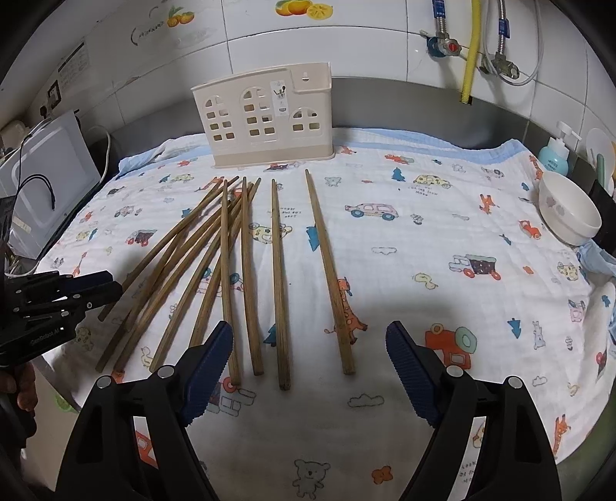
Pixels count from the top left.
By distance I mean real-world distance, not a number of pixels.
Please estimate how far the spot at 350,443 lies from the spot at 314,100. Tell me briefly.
Close to 34.5 centimeters.
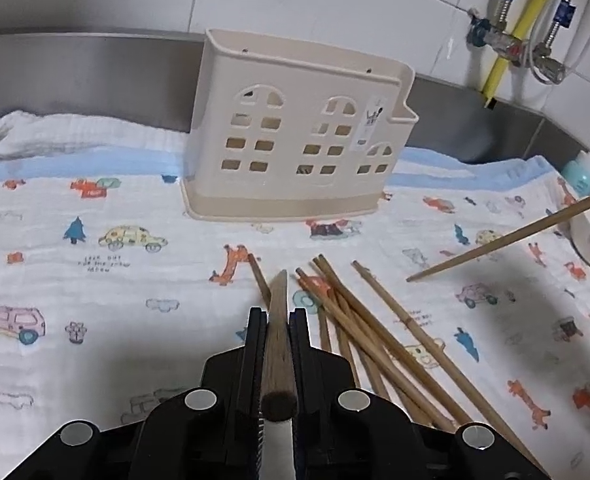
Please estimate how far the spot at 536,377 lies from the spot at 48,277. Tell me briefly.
Close to 38.3 centimeters.
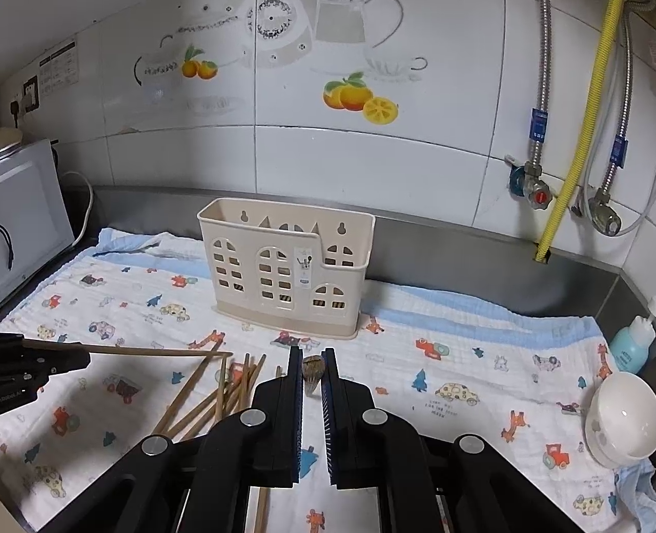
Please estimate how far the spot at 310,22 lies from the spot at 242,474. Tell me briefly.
Close to 45.0 centimeters.
